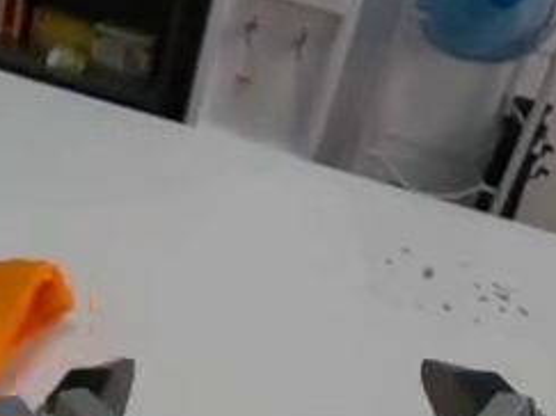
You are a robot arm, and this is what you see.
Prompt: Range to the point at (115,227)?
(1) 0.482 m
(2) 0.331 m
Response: 1

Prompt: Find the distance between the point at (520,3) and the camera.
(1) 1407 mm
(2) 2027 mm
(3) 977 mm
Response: 1

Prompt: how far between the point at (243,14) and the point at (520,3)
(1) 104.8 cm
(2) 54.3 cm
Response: 2

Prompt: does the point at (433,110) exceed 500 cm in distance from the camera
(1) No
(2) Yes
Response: 1

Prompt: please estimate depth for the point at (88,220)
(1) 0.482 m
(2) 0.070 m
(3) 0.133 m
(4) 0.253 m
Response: 1

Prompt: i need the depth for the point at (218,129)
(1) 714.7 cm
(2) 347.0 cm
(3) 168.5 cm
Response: 3

